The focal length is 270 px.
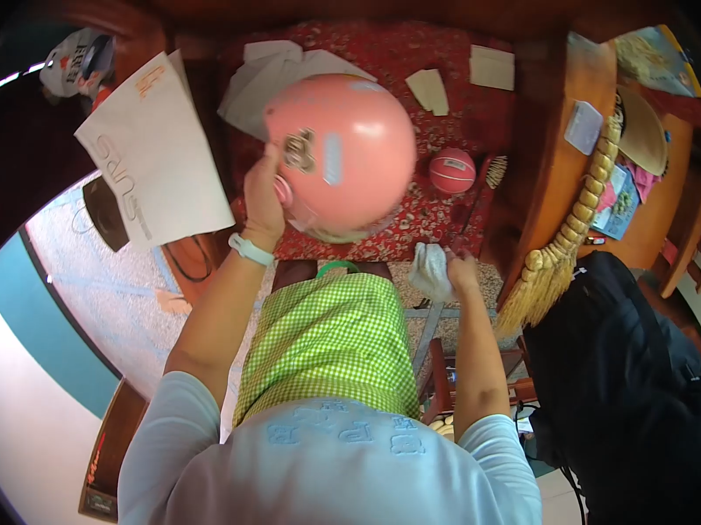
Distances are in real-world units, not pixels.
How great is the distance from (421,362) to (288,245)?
58.28 inches

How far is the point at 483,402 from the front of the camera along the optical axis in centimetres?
30.0

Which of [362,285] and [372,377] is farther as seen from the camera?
[362,285]

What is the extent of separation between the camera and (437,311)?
139.7cm

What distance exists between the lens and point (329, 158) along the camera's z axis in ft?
0.889

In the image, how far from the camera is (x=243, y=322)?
0.329 metres

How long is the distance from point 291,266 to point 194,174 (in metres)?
0.438

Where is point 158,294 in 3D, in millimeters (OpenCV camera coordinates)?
(-1298, 209, 1480)

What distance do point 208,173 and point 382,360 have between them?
0.447 metres

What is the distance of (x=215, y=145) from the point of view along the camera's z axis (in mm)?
485

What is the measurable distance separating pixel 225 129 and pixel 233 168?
0.089 m

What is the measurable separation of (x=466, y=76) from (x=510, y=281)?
39.7 centimetres

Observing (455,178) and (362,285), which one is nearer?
(455,178)

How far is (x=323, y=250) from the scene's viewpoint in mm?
650

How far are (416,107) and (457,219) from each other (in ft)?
0.864

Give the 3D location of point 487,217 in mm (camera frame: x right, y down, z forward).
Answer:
(315, -104, 560)

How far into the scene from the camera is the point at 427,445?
22.1 centimetres

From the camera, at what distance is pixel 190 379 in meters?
0.234

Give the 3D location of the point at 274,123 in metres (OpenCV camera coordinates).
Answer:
(-0.091, -0.168, 0.285)

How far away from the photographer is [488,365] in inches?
13.75
